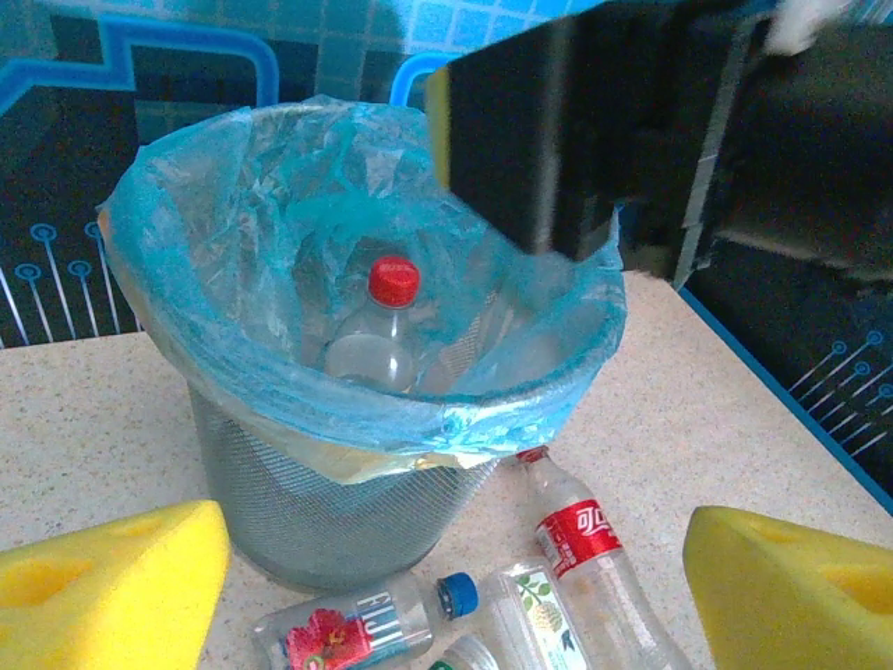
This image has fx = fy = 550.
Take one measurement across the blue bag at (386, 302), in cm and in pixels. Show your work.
Real size ≈ 24.4 cm
Edge pixels: (139, 153), (569, 413)
Size in the image = √((569 − 139)² + (413 − 153)²) = 502 px
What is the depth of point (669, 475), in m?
0.601
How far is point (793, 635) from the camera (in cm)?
6.5
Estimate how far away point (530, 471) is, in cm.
53.4
